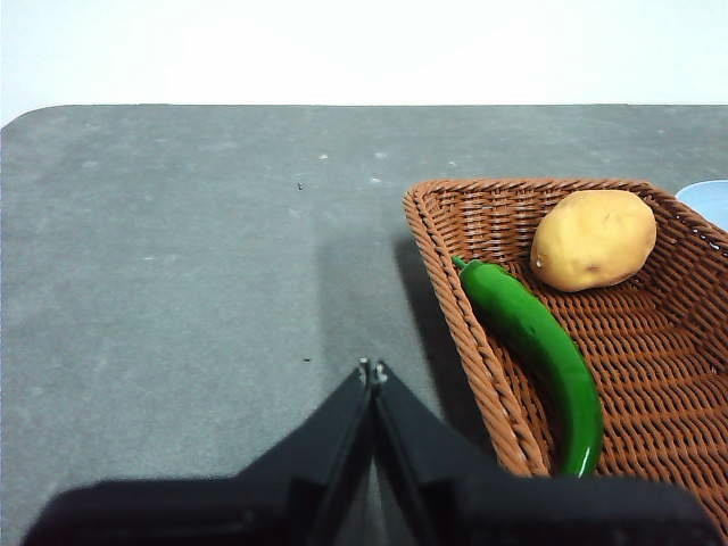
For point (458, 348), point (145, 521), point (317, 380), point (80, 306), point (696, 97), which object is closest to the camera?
point (145, 521)

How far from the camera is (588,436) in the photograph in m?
0.231

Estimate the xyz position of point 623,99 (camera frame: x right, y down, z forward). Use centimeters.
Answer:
(38.0, -26.3, 78.5)

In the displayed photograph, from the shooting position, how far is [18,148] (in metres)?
0.535

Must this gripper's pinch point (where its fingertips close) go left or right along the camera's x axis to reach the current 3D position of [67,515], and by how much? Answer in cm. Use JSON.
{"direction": "left", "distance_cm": 3.1}

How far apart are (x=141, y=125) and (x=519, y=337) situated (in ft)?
1.723

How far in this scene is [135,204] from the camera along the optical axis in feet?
1.454

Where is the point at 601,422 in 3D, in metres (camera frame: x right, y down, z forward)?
(0.105, 0.068, 0.238)

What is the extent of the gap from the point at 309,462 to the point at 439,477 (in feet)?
0.068

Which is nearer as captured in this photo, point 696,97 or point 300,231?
point 300,231

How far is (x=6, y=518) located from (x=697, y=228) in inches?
15.81

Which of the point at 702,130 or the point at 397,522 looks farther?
the point at 702,130

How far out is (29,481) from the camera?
0.736 ft

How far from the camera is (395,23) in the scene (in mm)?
664

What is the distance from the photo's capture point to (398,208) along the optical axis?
18.22 inches

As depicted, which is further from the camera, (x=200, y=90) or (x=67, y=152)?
(x=200, y=90)

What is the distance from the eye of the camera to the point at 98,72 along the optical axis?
63.9 centimetres

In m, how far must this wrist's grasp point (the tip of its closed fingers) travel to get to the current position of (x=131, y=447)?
0.165

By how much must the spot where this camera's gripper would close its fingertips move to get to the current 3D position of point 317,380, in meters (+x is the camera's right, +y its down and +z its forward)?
(-0.030, 0.032, 0.150)

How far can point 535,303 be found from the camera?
0.285 metres

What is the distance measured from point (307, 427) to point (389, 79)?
67.7cm

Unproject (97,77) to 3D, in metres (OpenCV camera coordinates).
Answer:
(-0.340, -0.242, 0.642)

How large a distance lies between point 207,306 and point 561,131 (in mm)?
525

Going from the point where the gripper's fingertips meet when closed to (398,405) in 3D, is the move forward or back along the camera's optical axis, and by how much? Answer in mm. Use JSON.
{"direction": "back", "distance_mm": 28}

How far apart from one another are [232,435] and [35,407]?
0.101m

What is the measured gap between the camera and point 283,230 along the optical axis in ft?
1.373

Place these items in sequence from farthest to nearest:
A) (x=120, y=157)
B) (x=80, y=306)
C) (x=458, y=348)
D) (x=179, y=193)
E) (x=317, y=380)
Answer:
(x=120, y=157)
(x=179, y=193)
(x=80, y=306)
(x=317, y=380)
(x=458, y=348)
